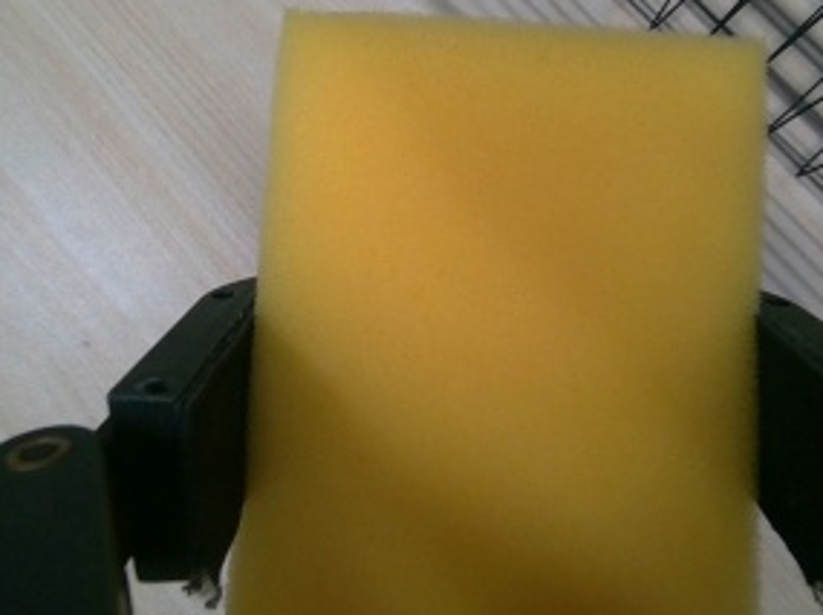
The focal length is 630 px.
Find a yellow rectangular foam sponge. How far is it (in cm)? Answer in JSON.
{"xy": [501, 414], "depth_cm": 8.0}
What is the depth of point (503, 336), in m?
0.081
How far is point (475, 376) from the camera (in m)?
0.081
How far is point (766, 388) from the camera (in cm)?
8.2
